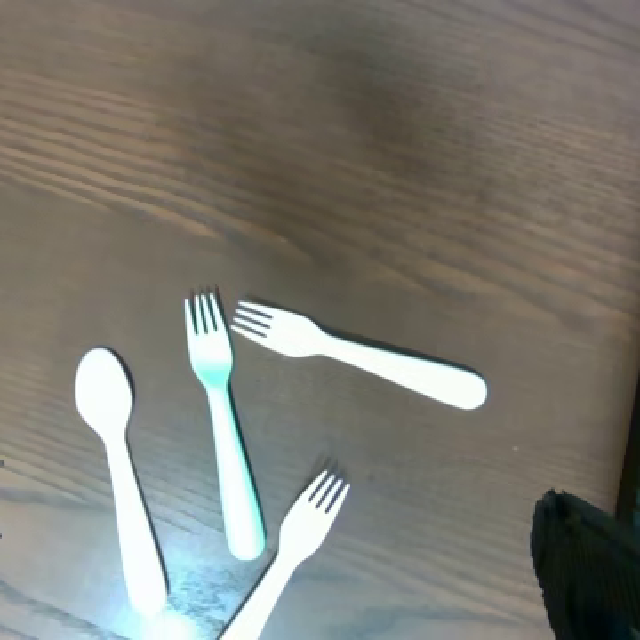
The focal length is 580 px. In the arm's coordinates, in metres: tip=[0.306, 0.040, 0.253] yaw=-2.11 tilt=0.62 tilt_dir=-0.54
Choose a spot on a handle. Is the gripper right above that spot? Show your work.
Handle: pixel (239, 491)
Spot straight below the gripper: (254, 446)
Error right in the image ≈ -0.009 m
Error up in the image ≈ -0.026 m
Image right, in the arm's axes = (cos(yaw), sin(yaw)) = (cos(-2.11), sin(-2.11)) = (-0.513, -0.858)
Image up, in the arm's axes = (-sin(yaw), cos(yaw)) = (0.858, -0.513)
Move = error right × image right + error up × image up = -0.009 × (-0.513, -0.858) + (-0.026) × (0.858, -0.513) = (-0.018, 0.021) m
Target = tip + move = (0.306, 0.040) + (-0.018, 0.021) = (0.288, 0.061) m
Distance to move = √((-0.018)² + 0.021²) = 0.028 m
Lined up (within 0.02 m)? 0.028 ≥ 0.02, so no
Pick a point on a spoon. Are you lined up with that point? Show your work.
Spoon: pixel (104, 397)
Spot straight below the gripper: (254, 446)
Error right in the image ≈ -0.093 m
Error up in the image ≈ 0.028 m
Image right, in the arm's axes = (cos(yaw), sin(yaw)) = (cos(-2.11), sin(-2.11)) = (-0.513, -0.858)
Image up, in the arm's axes = (-sin(yaw), cos(yaw)) = (0.858, -0.513)
Move = error right × image right + error up × image up = -0.093 × (-0.513, -0.858) + 0.028 × (0.858, -0.513) = (0.072, 0.065) m
Target = tip + move = (0.306, 0.040) + (0.072, 0.065) = (0.378, 0.105) m
Distance to move = √(0.072² + 0.065²) = 0.097 m
Lined up (within 0.02 m)? 0.097 ≥ 0.02, so no
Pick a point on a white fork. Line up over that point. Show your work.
White fork: pixel (271, 326)
Spot straight below the gripper: (254, 446)
Error right in the image ≈ 0.009 m
Error up in the image ≈ 0.074 m
Image right, in the arm's axes = (cos(yaw), sin(yaw)) = (cos(-2.11), sin(-2.11)) = (-0.513, -0.858)
Image up, in the arm's axes = (-sin(yaw), cos(yaw)) = (0.858, -0.513)
Move = error right × image right + error up × image up = 0.009 × (-0.513, -0.858) + 0.074 × (0.858, -0.513) = (0.059, -0.046) m
Target = tip + move = (0.306, 0.040) + (0.059, -0.046) = (0.365, -0.006) m
Distance to move = √(0.059² + (-0.046)²) = 0.075 m
Lined up before moving (within 0.02 m)? 0.075 ≥ 0.02, so no
